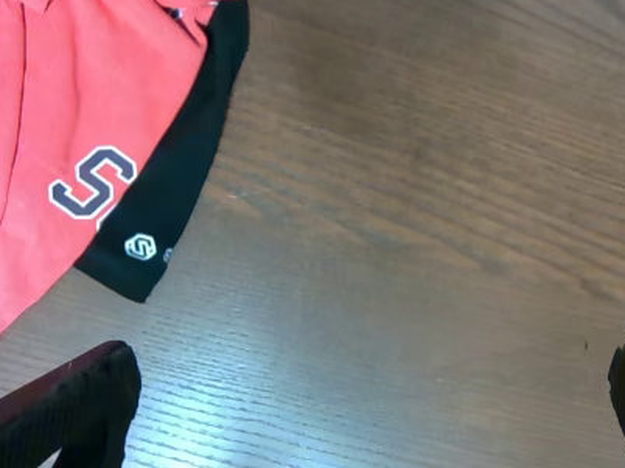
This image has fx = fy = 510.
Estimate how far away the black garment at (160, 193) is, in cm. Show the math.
Real size ≈ 19.1 cm
Edge pixels: (109, 286), (248, 34)
Size in pixels = sqrt((248 - 109)^2 + (286 - 34)^2) = 288 px
Depth = focal length * real size / size in pixels = 510 * 19.1 / 288 = 33.8 cm
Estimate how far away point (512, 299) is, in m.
0.374
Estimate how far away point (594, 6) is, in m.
0.406
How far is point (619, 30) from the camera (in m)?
0.408
